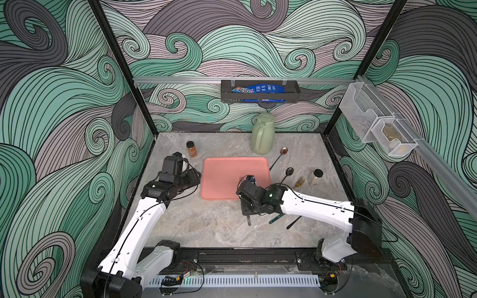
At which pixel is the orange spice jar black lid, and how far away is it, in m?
(190, 144), 1.040 m
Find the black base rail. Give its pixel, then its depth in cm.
(245, 257), 76.6 cm
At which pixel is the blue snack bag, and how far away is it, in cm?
(258, 88), 94.3 cm
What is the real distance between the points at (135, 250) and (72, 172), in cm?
42.9
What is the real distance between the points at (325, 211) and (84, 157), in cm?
83.9
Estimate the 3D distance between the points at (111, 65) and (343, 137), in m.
1.305
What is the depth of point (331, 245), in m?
0.581
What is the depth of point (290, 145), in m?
1.174
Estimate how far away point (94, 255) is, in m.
0.731
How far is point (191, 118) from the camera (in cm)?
120.9
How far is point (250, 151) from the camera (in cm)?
113.5
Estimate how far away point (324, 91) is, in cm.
104.5
